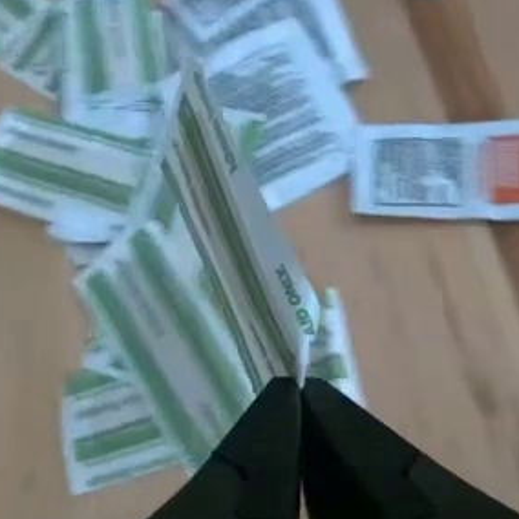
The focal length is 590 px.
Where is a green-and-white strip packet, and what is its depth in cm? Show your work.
Pixel: (117, 446)
Edge pixels: (96, 373), (126, 479)
Apparent size = √((126 − 96)² + (479 − 373)²) = 110 px
Actual size ≈ 3.2 cm
Depth = focal length × actual size / apparent size = 590 × 3.2 / 110 = 17.2 cm
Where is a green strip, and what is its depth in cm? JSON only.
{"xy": [198, 337], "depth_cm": 17.2}
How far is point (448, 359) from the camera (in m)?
0.157
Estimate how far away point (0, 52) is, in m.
0.226
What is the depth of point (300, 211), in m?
0.178
